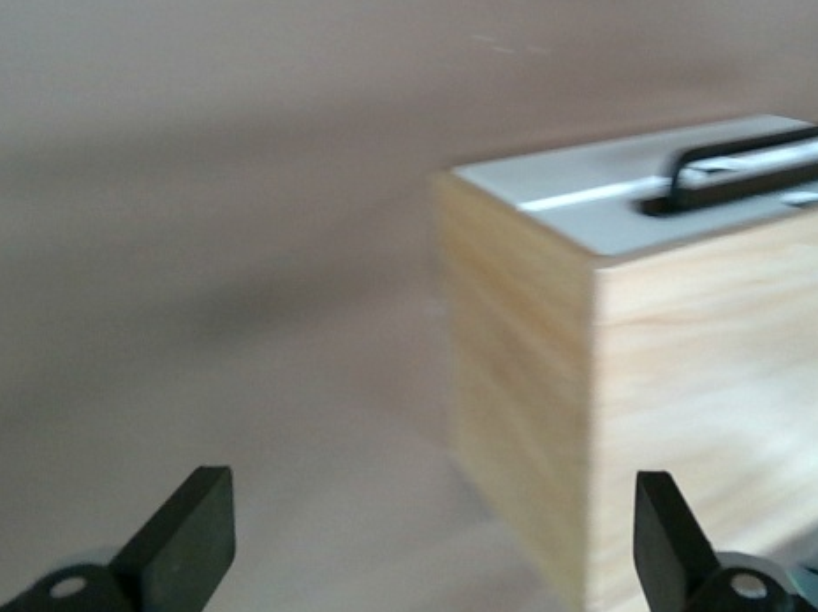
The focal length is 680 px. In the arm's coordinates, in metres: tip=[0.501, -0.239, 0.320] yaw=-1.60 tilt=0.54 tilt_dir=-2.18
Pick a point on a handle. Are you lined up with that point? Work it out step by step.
Handle: pixel (679, 199)
Spot straight below the gripper: (233, 159)
Offset right in the image: about 0.238 m
Offset up in the image: about -0.023 m
Image right, in the arm's axes = (cos(yaw), sin(yaw)) = (cos(-1.60), sin(-1.60)) = (-0.029, -1.000)
Image up, in the arm's axes = (-sin(yaw), cos(yaw)) = (1.000, -0.029)
Move = offset right * image right + offset up * image up = 0.238 * (-0.029, -1.000) + (-0.023) * (1.000, -0.029) = (-0.030, -0.237) m
Goal = tip + move = (0.501, -0.239) + (-0.030, -0.237) = (0.471, -0.476) m
Length of the move = sqrt((-0.030)^2 + (-0.237)^2) = 0.239 m
Lined up (within 0.02 m)? 0.239 >= 0.02, so no
